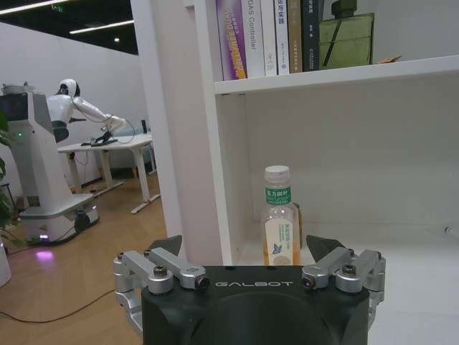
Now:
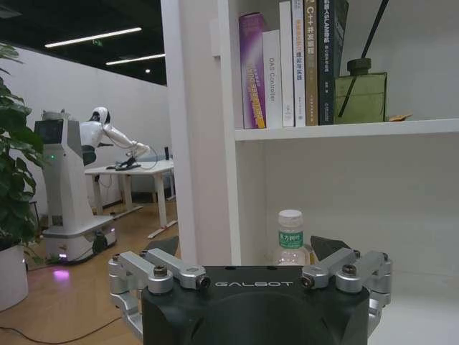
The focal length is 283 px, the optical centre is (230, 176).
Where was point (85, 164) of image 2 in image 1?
[57, 141]
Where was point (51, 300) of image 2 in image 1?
[37, 280]
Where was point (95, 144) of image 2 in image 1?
[65, 119]
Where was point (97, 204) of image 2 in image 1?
[76, 182]
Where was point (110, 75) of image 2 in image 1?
[75, 45]
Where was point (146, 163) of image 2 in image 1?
[123, 137]
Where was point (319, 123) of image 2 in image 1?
[304, 71]
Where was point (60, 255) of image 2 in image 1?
[41, 236]
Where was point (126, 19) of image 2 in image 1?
out of view
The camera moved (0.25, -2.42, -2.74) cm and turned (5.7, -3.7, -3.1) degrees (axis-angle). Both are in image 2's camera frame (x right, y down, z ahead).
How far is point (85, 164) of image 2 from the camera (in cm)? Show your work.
Same point in image 1: (57, 141)
Lens distortion: small
With the camera's turn undone = (57, 141) rotated by (-5.7, 3.7, 3.1) degrees = (84, 162)
Shift in y = 162 - 164 = -2 px, too small to triangulate
Estimated depth ~ 264.1 cm
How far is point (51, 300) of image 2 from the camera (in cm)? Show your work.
Same point in image 1: (37, 280)
Lens distortion: small
With the camera's turn undone = (37, 280) rotated by (-5.7, 3.7, 3.1) degrees = (50, 298)
Shift in y = 298 - 300 = -2 px, too small to triangulate
Estimated depth ~ 194.2 cm
